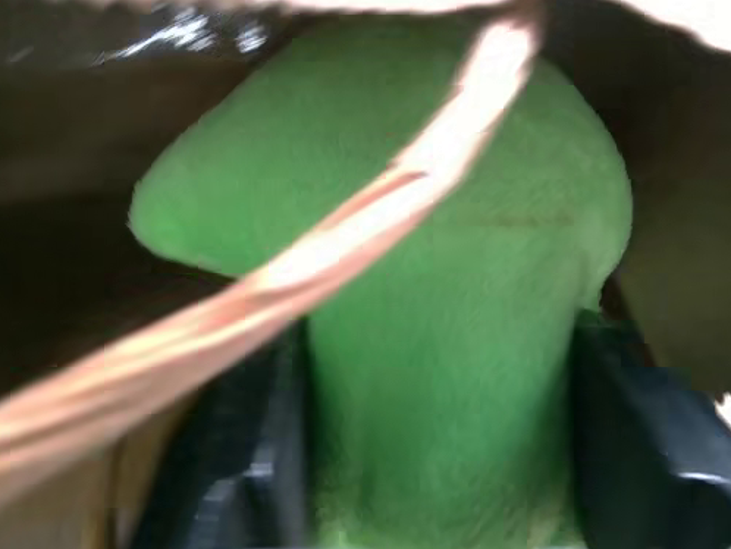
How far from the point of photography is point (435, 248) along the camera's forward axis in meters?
0.068

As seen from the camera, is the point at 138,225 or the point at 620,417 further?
the point at 138,225

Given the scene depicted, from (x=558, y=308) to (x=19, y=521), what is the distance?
0.246 feet

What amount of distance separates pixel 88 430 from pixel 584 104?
0.073m

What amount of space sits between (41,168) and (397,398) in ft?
0.382

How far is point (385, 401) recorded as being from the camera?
0.075 meters

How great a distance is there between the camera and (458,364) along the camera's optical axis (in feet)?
0.237

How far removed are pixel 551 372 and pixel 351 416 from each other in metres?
0.027

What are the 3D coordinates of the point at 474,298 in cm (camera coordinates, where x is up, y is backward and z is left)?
(-0.3, -7.0, -1.3)

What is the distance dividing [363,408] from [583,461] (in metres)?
0.030

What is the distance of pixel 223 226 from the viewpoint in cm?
8.4

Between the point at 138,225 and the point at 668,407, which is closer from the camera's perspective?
the point at 668,407

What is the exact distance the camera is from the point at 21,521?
0.076m

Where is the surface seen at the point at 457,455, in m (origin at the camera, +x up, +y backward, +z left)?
(-0.023, -0.073, -0.012)

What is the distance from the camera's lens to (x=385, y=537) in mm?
79

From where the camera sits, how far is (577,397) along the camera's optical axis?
78 mm

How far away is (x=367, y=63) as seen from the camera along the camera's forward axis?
7.5cm

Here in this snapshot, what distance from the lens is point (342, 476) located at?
79mm

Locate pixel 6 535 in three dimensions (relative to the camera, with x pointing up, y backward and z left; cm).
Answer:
(-3.4, -7.7, 4.7)

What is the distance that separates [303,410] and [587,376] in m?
0.036
